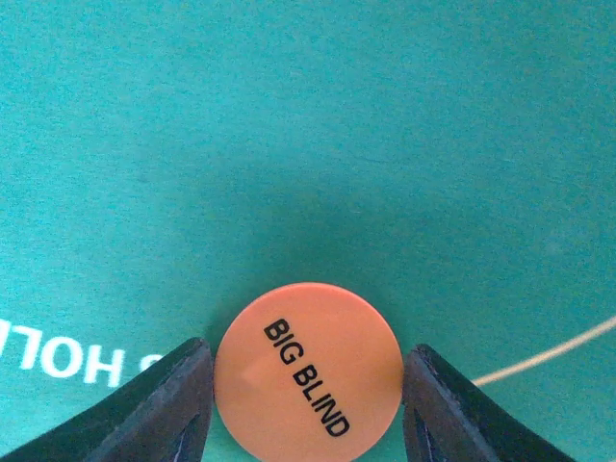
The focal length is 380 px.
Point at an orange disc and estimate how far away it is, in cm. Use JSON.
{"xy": [309, 368], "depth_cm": 9.1}
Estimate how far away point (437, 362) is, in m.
0.079
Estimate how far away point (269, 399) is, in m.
0.090
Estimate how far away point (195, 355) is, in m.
0.081
